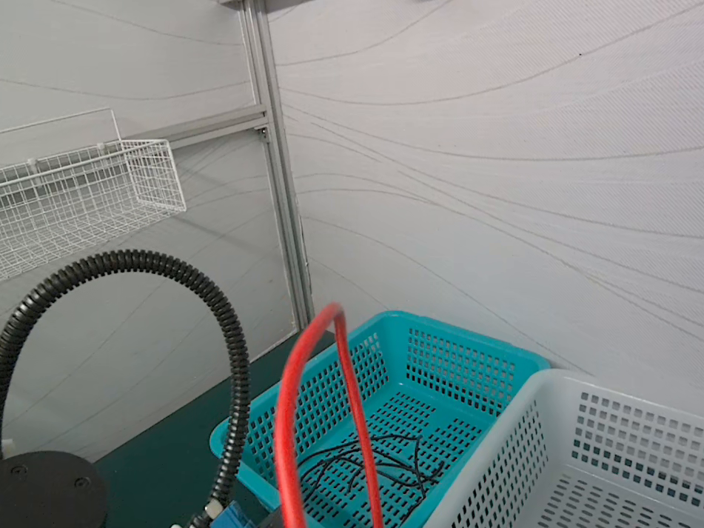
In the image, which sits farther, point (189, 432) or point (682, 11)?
point (189, 432)

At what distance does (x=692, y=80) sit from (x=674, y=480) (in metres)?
0.366

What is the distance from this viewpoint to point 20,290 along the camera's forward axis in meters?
0.626

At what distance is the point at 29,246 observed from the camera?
0.618 m

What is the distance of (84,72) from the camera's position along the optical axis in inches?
25.35

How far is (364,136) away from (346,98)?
5.9 centimetres

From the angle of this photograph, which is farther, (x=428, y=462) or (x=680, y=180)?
(x=428, y=462)

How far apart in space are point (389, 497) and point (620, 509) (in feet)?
0.793

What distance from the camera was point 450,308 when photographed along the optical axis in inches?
29.36

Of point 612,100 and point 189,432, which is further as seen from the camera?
point 189,432

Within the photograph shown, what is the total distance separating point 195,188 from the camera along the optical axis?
0.792 metres

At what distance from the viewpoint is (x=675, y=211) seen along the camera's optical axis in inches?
19.96

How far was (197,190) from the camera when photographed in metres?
0.796

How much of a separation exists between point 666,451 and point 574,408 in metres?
0.090

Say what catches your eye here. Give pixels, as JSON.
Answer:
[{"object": "held red cable", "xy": [285, 448]}]

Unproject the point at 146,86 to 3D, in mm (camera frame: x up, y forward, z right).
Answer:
(240, 708, -298)

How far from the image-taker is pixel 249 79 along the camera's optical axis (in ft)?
2.738

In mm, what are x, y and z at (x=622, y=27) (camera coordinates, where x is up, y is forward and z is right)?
(201, 483, 243)
